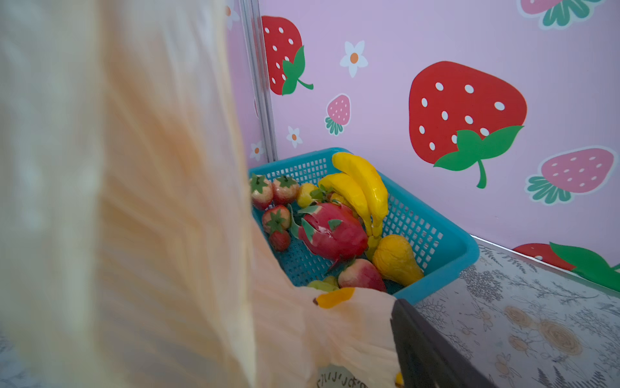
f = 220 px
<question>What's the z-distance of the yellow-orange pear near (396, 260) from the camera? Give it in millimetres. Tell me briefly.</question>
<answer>Estimated at 320 mm.</answer>
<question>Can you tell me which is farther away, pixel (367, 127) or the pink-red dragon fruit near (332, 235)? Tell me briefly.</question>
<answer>Pixel (367, 127) is the more distant one.</answer>
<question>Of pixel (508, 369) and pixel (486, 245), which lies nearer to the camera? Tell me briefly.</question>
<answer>Pixel (508, 369).</answer>
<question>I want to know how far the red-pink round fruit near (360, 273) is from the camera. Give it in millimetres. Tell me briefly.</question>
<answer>Looks like 310 mm.</answer>
